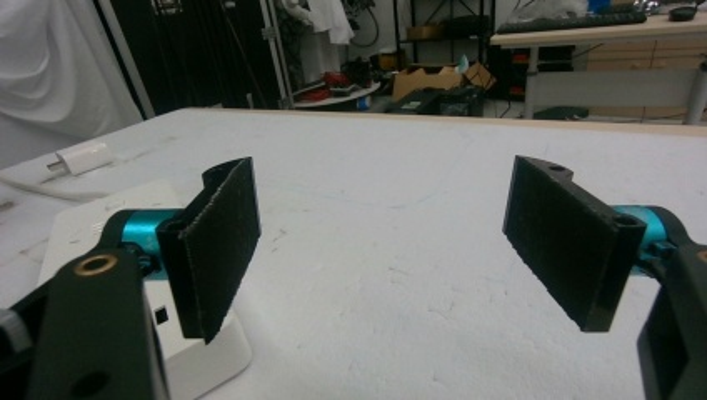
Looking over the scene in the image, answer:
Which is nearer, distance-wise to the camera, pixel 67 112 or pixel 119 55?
pixel 67 112

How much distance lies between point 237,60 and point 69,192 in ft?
5.867

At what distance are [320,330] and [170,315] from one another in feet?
0.233

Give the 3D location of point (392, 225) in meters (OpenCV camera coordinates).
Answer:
(0.028, 0.019, 0.257)

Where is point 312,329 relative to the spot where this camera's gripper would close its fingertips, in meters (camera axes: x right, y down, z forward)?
(-0.030, 0.060, 0.074)

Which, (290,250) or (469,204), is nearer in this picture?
(290,250)

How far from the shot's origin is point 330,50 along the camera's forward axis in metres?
3.121

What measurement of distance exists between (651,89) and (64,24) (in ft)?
7.888

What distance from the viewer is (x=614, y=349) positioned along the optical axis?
154 millimetres

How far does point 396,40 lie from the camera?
10.174 feet

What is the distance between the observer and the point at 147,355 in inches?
1.86

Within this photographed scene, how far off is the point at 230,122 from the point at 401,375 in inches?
19.93

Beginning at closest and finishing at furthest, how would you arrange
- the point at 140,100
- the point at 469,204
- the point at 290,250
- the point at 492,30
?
the point at 290,250 → the point at 469,204 → the point at 140,100 → the point at 492,30

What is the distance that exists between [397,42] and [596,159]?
10.192 ft

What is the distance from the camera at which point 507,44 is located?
1.216 meters

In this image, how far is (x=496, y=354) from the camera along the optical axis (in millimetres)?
159

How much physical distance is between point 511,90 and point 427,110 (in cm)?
123.4

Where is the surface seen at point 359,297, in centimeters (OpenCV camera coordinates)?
(0.3, 5.5, 20.1)

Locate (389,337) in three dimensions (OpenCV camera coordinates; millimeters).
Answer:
(17, 67, 175)

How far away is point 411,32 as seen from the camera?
10.067ft

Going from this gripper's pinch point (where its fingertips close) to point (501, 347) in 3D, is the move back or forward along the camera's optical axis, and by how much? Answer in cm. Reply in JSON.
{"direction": "forward", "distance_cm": 5.0}

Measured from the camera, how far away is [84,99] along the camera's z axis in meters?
1.558

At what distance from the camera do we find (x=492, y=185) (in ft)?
0.945

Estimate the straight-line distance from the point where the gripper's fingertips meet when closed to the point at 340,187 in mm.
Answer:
211

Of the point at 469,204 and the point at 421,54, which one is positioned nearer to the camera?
the point at 469,204

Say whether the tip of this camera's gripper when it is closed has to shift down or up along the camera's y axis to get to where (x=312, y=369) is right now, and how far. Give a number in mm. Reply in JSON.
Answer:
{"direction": "down", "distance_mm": 71}

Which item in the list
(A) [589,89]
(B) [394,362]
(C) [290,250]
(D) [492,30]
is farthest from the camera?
(D) [492,30]
